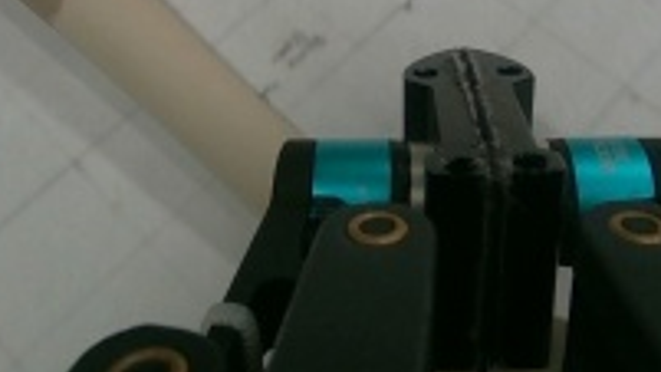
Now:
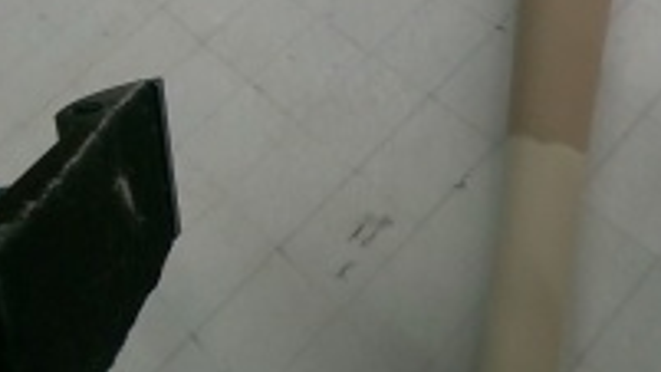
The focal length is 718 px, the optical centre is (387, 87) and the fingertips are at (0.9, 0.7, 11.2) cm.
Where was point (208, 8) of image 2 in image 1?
out of view
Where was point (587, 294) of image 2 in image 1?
[549, 119]
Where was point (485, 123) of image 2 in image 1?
out of view
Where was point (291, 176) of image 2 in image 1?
out of view
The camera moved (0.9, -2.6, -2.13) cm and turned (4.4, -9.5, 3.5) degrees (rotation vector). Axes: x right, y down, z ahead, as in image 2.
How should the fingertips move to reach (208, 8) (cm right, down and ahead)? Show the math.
Same point in image 1: out of view, so can't triangulate
Depth by eye ≈ 19.1 cm
Right of the camera = (x − centre x) × depth ÷ focal length = (208 − 387) × 19.1 ÷ 718 = -4.8 cm
Down from the camera = (y − centre y) × depth ÷ focal length = (8 − 87) × 19.1 ÷ 718 = -2.1 cm
Offset = (right, down, depth) − fingertips = (-4.8, -2.1, 19.1) − (0.9, 0.7, 11.2) = (-5.7, -2.8, 7.9) cm
Between the fingers? no
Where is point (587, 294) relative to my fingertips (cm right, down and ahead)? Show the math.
Same point in image 1: (549, 119)
Lens distortion: small
With the camera's turn undone = (549, 119) rotated by (-4.4, 9.5, -3.5) degrees = (685, 164)
Parallax in y = 164 − 294 = -130 px
Pixels from centre = 164 − 87 = 77 px
Depth = (focal length × move down − pixels from centre × move ahead) ÷ parallax = (718 × (-2.6) − 77 × (-2.13)) ÷ (-130) = (-1866.8 − (-164.01)) ÷ (-130) = -1702.79 ÷ (-130) = 13.1 cm
Right of the camera = (x − centre x) × depth ÷ focal length = (587 − 387) × 13.1 ÷ 718 = 3.6 cm
Down from the camera = (y − centre y) × depth ÷ focal length = (294 − 87) × 13.1 ÷ 718 = 3.8 cm
Offset = (right, down, depth) − fingertips = (3.6, 3.8, 13.1) − (0.9, 0.7, 11.2) = (2.7, 3.1, 1.9) cm
Between the fingers? no
